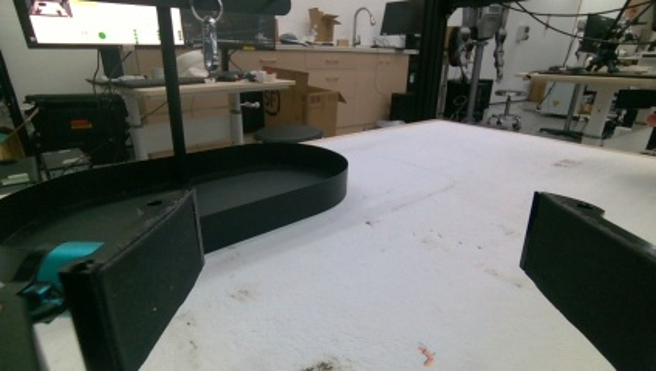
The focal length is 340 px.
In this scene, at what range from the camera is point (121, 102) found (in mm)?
2356

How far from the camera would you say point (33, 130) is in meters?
2.171

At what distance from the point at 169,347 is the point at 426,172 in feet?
1.113

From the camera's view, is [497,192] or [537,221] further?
[497,192]

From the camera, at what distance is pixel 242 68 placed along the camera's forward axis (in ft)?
7.959

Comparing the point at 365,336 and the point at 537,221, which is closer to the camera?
the point at 537,221

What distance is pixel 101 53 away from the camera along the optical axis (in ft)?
4.929

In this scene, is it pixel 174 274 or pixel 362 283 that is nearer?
pixel 174 274

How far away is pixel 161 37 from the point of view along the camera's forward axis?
30.3cm

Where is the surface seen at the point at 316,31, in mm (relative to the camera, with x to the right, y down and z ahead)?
(-103, -1337, 2905)

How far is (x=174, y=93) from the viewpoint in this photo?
321 mm

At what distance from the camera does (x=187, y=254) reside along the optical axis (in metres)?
0.083

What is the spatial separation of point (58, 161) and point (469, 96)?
353.3cm

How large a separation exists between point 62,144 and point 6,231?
2.572 meters

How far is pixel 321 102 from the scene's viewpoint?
2.323 metres

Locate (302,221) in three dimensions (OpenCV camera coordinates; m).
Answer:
(-0.022, 0.031, 0.292)

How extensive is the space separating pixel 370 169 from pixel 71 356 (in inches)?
13.20
